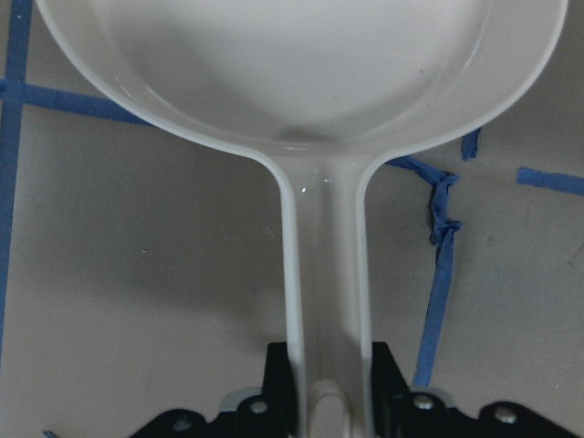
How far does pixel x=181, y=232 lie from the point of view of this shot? 22.5 cm
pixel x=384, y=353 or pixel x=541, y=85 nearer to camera pixel x=384, y=353
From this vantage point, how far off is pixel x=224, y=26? 20.4 cm
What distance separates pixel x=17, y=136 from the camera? 21.4 cm
